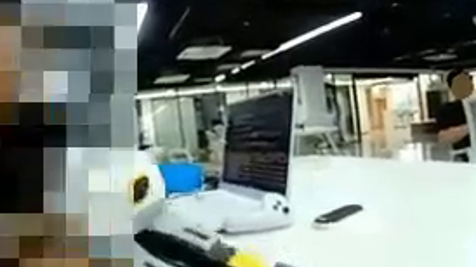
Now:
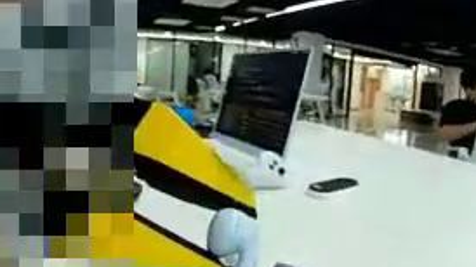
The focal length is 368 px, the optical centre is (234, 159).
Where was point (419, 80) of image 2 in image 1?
[423, 91]
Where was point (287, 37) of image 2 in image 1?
[286, 74]
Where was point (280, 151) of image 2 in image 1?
[282, 191]
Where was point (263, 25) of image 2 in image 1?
[260, 67]
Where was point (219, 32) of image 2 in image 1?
[220, 81]
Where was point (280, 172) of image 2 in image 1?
[284, 211]
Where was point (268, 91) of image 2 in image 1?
[262, 135]
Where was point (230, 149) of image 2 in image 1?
[236, 197]
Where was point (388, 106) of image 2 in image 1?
[397, 123]
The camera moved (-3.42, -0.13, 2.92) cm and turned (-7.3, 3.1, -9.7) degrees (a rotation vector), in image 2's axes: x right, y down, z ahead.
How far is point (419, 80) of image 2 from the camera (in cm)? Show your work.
In image 1: (423, 91)
Lens distortion: too large to triangulate
Depth by eye ≈ 502.5 cm
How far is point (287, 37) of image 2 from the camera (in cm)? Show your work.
In image 1: (286, 74)
Lens distortion: too large to triangulate
Depth by eye ≈ 522.3 cm
